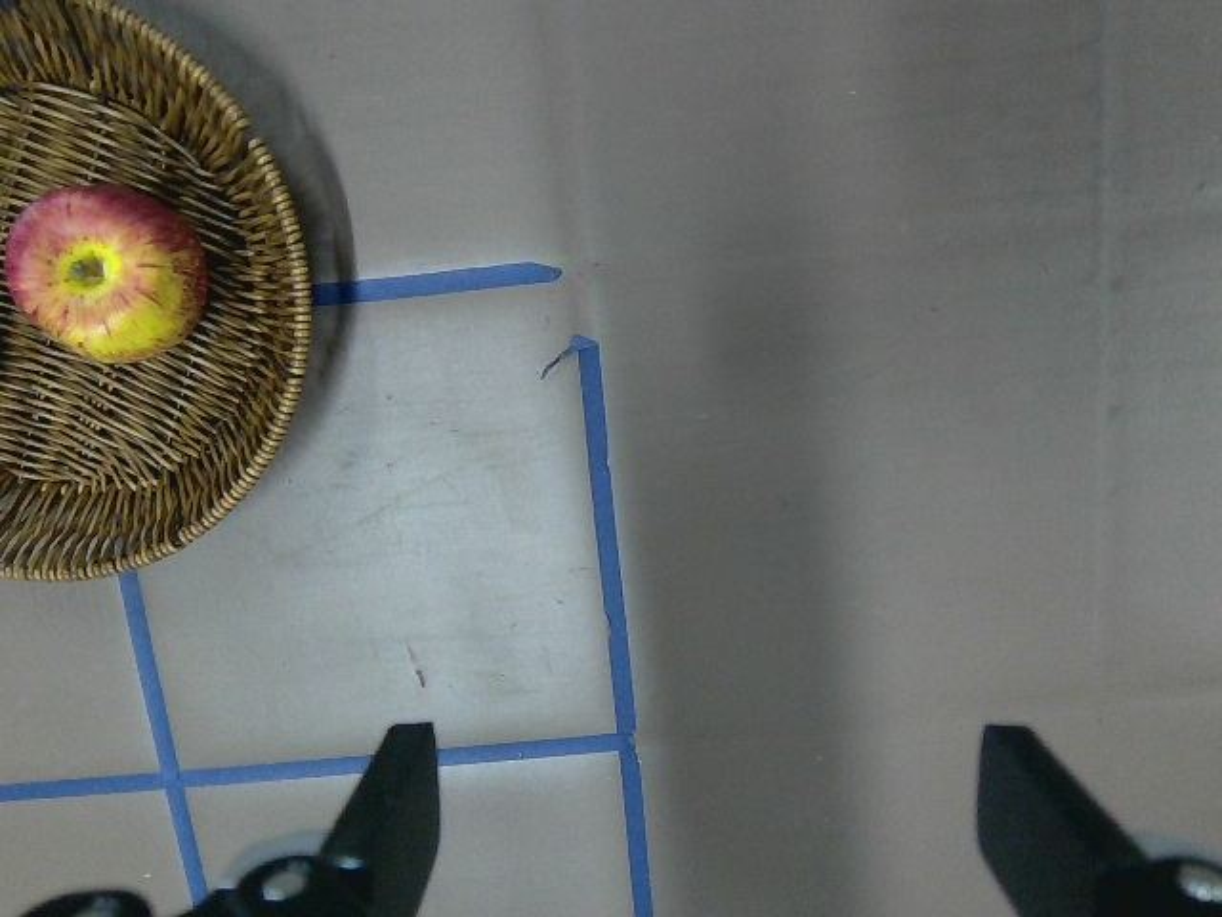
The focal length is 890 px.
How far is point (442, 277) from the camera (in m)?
0.407
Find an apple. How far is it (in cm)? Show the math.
Position in the image: (104, 266)
Edges: (68, 347), (144, 195)
Span in pixels = sqrt((144 - 68)^2 + (347 - 195)^2) = 170 px
Physical span: about 6.7 cm
Distance = focal length * physical span / span in pixels = 890 * 6.7 / 170 = 35.1 cm
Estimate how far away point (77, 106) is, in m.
0.389
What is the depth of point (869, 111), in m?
0.389
